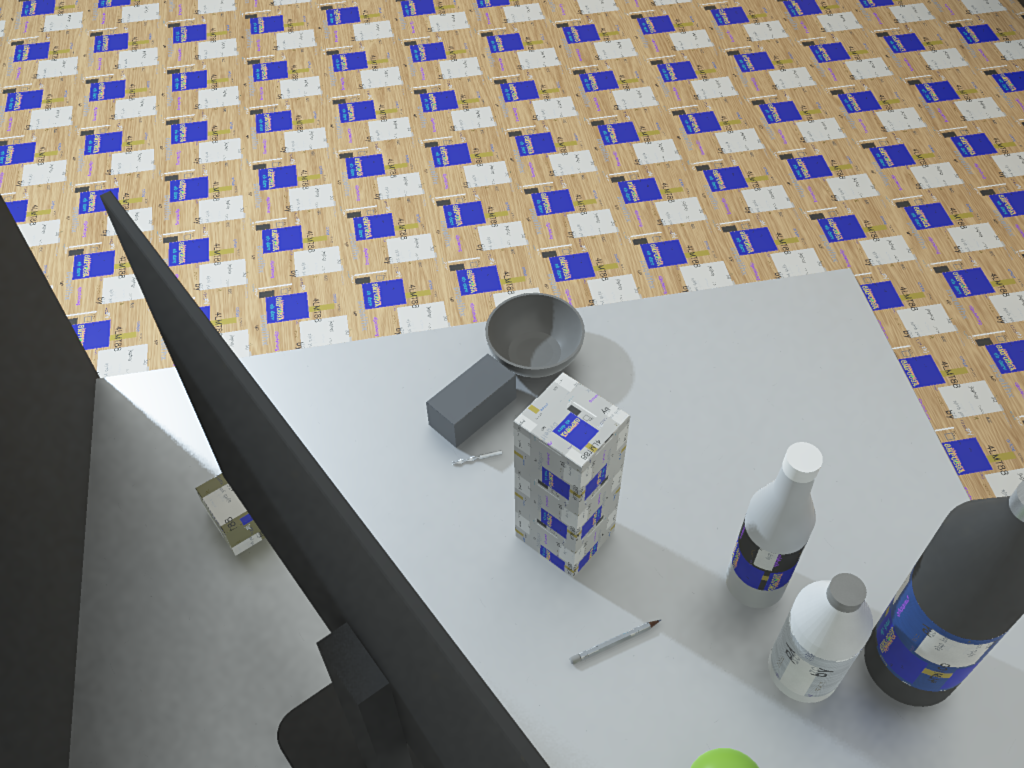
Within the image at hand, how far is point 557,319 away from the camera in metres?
1.24

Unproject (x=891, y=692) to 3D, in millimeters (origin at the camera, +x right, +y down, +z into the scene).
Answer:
(355, 289, 974)

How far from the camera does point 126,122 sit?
2.65m

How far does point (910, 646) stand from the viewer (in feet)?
2.97

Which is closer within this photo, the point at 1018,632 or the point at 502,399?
the point at 1018,632

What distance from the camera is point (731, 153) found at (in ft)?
8.39

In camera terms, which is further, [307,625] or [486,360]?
[486,360]

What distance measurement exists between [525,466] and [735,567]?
0.768 ft

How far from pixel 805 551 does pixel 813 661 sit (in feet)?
0.60

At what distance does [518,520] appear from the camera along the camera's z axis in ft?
3.46

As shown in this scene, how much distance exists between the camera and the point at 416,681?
23.97 inches

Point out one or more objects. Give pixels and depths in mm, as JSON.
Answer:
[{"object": "box", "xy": [229, 514], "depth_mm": 1051}, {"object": "bottle", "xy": [821, 638], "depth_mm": 882}]

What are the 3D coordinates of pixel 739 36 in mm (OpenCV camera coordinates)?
(622, -949, 2843)

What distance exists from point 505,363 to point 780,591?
1.262 feet

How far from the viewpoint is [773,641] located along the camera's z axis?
3.329ft

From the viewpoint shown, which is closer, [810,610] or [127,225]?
[127,225]

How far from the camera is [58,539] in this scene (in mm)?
1013

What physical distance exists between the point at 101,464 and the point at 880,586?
2.746ft
